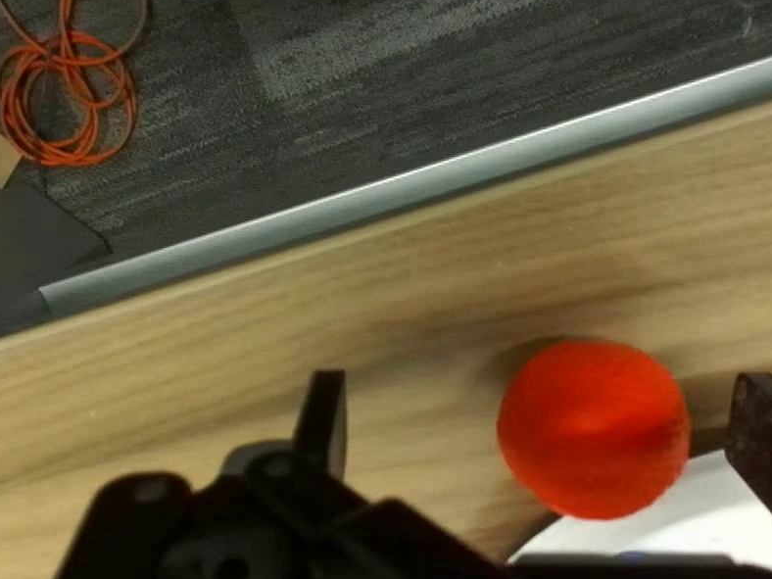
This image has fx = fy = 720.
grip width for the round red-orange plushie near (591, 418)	0.04 metres.
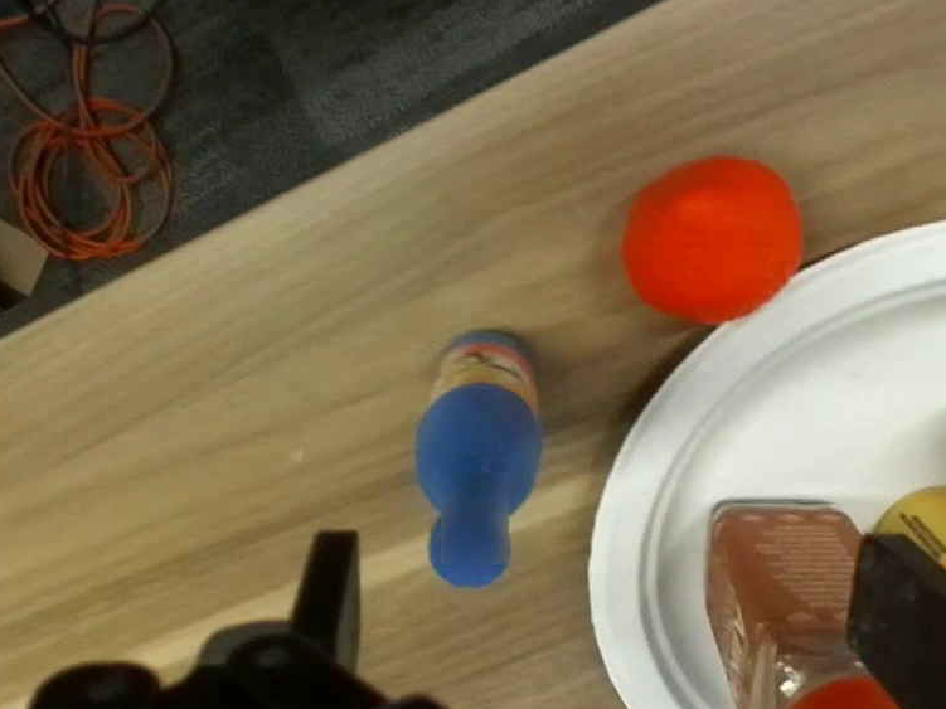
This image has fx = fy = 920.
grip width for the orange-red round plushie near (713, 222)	0.04 metres.
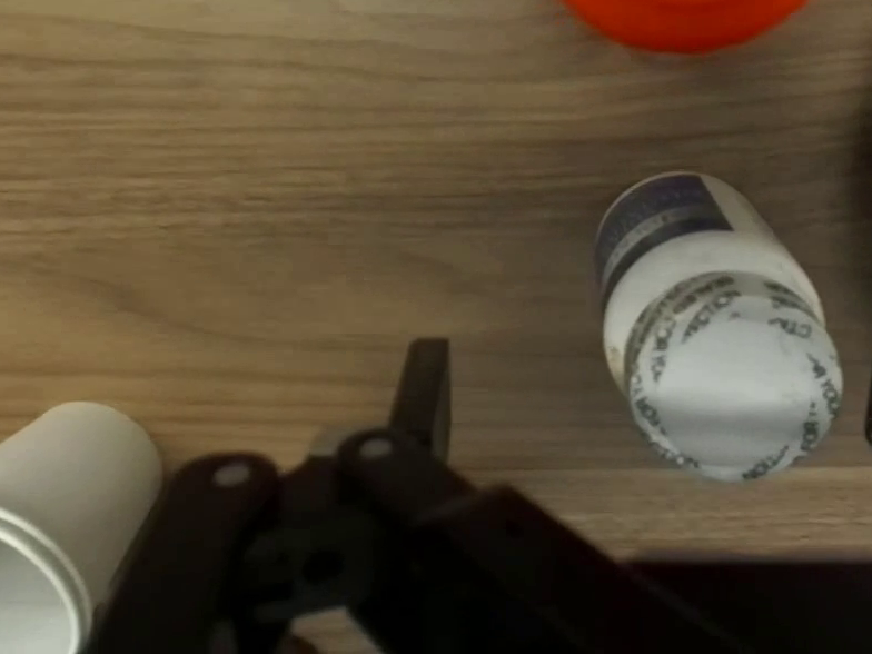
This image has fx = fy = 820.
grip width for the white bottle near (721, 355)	0.04 metres.
